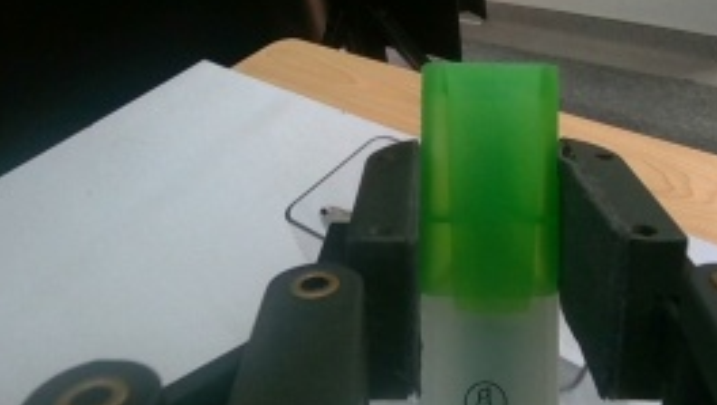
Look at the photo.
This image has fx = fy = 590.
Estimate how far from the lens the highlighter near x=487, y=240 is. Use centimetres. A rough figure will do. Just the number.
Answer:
9
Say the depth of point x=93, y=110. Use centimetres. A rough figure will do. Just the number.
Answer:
115
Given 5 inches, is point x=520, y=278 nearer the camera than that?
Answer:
yep
